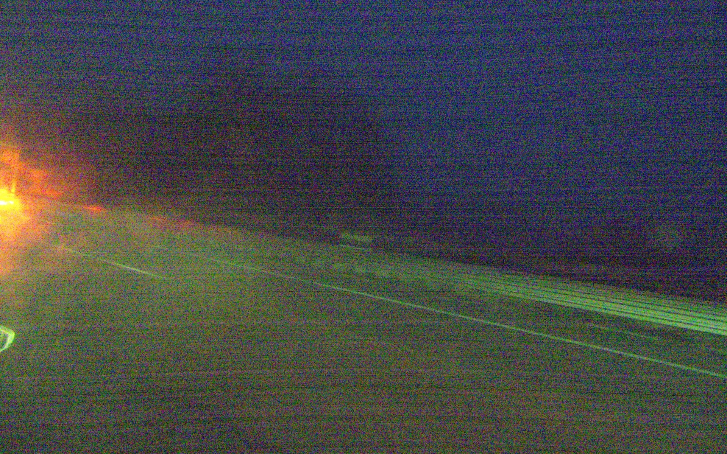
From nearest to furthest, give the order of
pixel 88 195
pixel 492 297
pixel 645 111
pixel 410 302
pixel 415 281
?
1. pixel 645 111
2. pixel 410 302
3. pixel 492 297
4. pixel 415 281
5. pixel 88 195

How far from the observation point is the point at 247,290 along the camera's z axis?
8415mm

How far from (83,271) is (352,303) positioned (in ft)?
19.2

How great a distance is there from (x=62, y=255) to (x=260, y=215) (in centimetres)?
1483

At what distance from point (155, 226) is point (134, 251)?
32.5 feet

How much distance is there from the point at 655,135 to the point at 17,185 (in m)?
28.1

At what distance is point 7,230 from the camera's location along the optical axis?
66.7 ft

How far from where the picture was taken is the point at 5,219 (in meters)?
20.3

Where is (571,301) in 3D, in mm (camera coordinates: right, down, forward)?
(5845, 1759, 10577)

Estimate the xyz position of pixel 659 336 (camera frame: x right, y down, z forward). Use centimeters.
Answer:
(766, 249, 972)

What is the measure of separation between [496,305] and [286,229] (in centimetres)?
1474

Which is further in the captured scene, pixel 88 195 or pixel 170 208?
pixel 88 195

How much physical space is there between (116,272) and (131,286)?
1.56 metres

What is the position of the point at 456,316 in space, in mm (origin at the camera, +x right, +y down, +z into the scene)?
(2156, 1798, 8851)

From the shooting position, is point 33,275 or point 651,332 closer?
point 33,275

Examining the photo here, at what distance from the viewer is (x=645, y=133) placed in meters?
1.54

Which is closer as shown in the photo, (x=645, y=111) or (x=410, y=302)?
(x=645, y=111)

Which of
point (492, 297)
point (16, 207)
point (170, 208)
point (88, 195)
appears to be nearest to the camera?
point (492, 297)

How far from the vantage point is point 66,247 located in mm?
11128

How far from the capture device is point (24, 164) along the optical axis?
2080 cm

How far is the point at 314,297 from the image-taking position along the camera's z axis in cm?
872

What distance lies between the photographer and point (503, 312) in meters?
11.5

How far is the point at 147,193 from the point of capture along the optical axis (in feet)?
124
